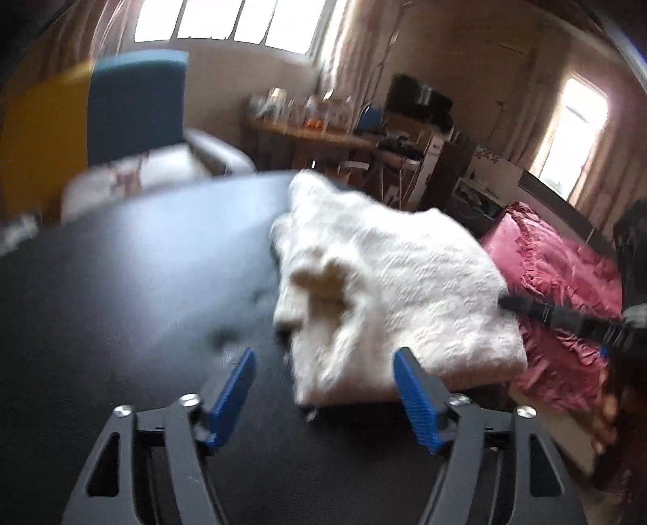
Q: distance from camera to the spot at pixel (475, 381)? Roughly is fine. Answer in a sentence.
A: The spot at pixel (475, 381) sits about 16 centimetres away.
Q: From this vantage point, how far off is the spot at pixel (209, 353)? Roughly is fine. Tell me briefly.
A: Approximately 16 centimetres.
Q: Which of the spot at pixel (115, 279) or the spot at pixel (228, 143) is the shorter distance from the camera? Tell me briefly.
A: Closer: the spot at pixel (115, 279)
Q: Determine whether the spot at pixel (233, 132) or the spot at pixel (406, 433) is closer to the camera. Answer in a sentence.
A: I'd say the spot at pixel (406, 433).
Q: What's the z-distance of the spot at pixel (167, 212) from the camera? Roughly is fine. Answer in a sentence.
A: That's 28 centimetres.
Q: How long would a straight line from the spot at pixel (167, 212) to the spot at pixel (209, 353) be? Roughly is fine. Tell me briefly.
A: Roughly 23 centimetres in a straight line.
